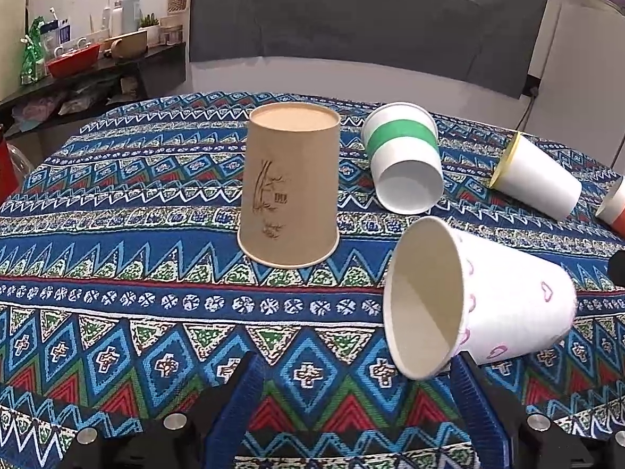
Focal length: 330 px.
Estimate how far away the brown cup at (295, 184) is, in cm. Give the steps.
Real size ≈ 5.3 cm
Edges: (243, 184), (337, 185)
Size in pixels = √((337 − 243)² + (185 − 184)²) = 94 px
Distance from the camera = focal length × real size ÷ size in pixels = 330 × 5.3 ÷ 94 = 18.6 cm
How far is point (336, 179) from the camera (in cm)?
18.3
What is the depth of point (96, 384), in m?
0.118
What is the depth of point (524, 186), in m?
0.293
